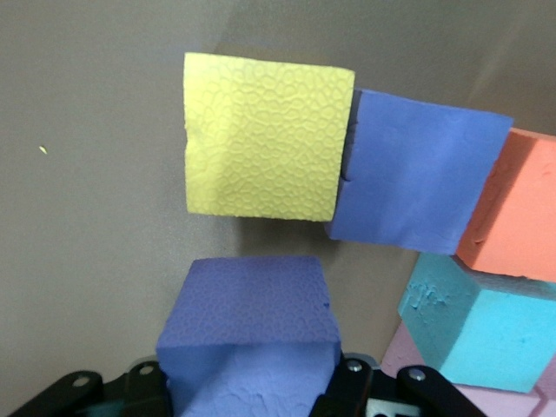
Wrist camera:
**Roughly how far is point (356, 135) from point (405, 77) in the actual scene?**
7.4 centimetres or so.

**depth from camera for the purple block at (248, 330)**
I'd estimate 11.6 centimetres.

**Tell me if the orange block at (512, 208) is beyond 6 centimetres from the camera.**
Yes

